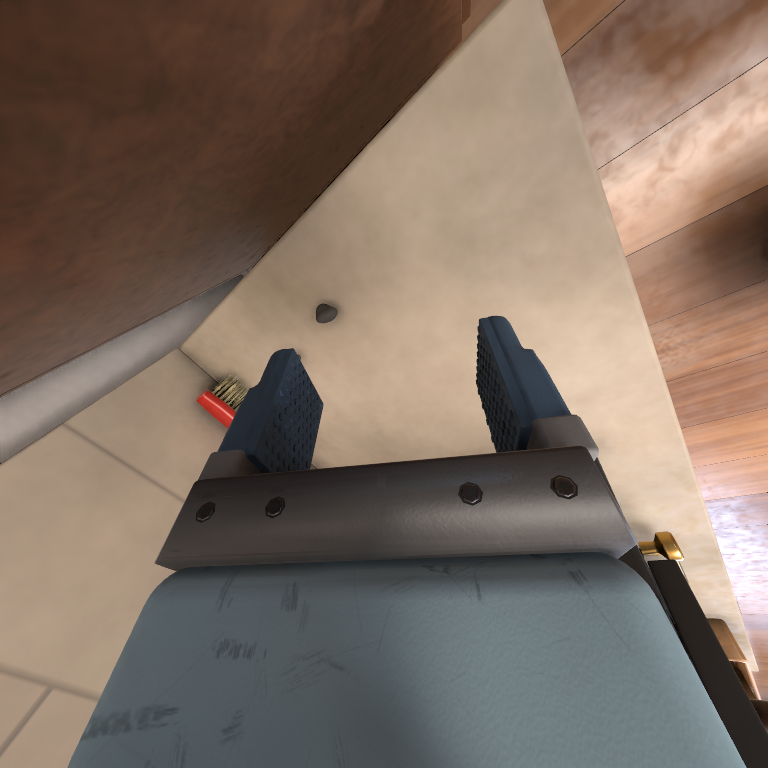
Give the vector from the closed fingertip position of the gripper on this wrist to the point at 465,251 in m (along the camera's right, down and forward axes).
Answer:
(0.083, -0.131, 0.174)

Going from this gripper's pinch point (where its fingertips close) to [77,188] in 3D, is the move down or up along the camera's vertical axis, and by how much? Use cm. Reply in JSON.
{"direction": "up", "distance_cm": 10.8}

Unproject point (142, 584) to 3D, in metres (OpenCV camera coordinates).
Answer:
(-0.285, 0.236, 0.343)

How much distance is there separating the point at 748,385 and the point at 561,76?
963 millimetres

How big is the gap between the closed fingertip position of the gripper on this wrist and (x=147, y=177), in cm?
23.0

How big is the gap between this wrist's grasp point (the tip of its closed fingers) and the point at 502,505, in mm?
83

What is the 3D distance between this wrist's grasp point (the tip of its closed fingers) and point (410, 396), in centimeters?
31.2

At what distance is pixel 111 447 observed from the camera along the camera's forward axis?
36.8 cm

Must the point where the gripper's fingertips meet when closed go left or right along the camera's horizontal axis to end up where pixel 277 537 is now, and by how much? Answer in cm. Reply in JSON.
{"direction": "left", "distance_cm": 2.5}

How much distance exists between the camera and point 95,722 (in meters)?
0.046

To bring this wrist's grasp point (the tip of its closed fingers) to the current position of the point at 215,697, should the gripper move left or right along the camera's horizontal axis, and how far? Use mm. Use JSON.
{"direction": "left", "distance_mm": 29}

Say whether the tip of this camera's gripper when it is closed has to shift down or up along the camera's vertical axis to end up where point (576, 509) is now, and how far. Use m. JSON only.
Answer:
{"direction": "down", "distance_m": 0.031}

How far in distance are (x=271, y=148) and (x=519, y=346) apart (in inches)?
13.36

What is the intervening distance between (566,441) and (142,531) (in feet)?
1.578

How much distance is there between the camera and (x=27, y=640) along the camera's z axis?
27.0cm

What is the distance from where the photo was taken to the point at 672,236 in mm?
588

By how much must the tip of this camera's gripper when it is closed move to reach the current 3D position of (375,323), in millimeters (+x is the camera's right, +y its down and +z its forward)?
(-14, -71, 247)

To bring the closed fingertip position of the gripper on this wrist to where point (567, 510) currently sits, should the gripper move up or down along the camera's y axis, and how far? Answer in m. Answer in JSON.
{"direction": "down", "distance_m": 0.031}

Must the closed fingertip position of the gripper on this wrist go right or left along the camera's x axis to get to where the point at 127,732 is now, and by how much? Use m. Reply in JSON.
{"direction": "left", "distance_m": 0.042}

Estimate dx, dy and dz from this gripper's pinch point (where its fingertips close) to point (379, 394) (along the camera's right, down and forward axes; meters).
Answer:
(-0.010, 0.024, 0.319)
